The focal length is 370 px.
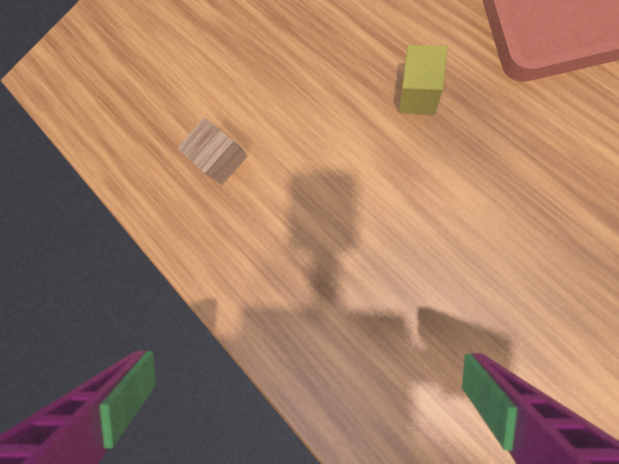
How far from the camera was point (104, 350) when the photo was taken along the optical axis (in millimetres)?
1200

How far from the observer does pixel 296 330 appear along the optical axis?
0.211m

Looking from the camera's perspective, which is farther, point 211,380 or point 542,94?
point 211,380

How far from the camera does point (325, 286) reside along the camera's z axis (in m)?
0.212

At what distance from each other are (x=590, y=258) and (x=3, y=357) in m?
1.649

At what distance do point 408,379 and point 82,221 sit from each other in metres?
1.393

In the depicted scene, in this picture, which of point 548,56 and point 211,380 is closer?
point 548,56

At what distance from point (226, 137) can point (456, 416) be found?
19.4 centimetres

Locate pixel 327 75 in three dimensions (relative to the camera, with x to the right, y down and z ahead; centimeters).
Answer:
(1.2, -9.9, 23.4)

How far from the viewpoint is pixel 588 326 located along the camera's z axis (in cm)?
18.6

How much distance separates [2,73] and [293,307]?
6.146ft

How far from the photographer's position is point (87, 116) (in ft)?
0.855

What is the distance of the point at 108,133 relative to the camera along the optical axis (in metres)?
0.255

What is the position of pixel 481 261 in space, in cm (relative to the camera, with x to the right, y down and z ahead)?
(9.2, 1.6, 20.0)

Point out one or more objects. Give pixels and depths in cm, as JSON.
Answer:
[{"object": "block", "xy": [212, 151], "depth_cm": 21.1}]

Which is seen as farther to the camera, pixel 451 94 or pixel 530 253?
pixel 451 94

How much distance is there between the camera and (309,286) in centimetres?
21.3

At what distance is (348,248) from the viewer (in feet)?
0.700
